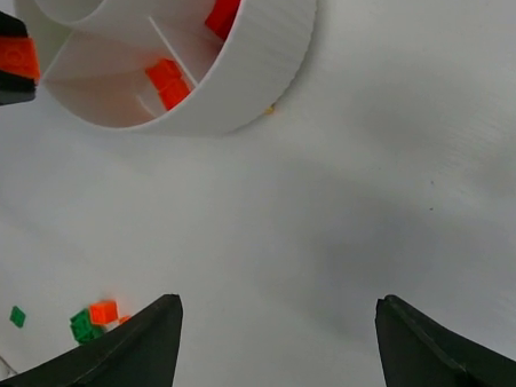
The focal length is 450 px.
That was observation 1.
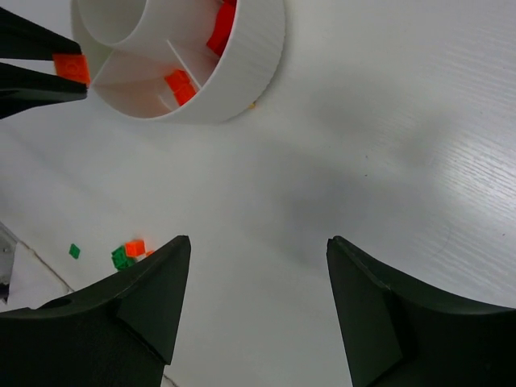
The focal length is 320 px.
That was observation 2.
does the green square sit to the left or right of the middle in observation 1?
left

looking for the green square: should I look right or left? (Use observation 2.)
left

